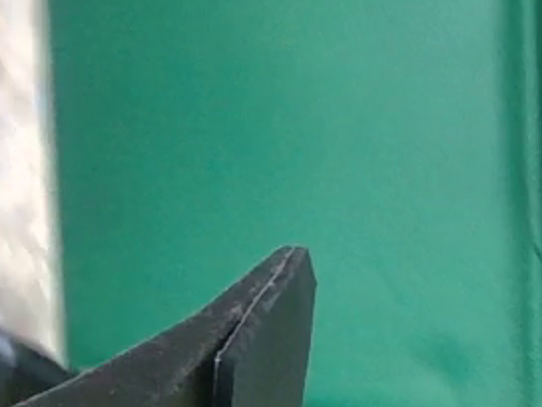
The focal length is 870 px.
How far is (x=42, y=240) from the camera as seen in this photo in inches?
21.81

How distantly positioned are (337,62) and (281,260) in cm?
13.1

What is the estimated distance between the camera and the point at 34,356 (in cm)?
56.8

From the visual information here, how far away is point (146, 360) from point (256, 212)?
0.187 metres

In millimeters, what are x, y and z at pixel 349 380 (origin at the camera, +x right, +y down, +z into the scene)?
(25, 53, 265)

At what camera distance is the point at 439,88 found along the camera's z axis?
23.2 centimetres

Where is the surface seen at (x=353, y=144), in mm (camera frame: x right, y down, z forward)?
(25, -17, 255)

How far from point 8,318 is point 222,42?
0.353 metres

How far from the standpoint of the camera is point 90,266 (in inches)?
14.13

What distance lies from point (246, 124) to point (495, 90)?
0.093 metres

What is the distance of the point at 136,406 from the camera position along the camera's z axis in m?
0.085

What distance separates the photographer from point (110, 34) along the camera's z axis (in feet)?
1.103

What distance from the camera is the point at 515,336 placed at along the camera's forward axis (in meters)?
0.223

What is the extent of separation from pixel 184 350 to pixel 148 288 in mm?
234

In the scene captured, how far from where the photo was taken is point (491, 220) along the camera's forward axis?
224mm

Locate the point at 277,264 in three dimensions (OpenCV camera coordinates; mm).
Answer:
(2, 9, 136)

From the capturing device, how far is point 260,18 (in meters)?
0.279
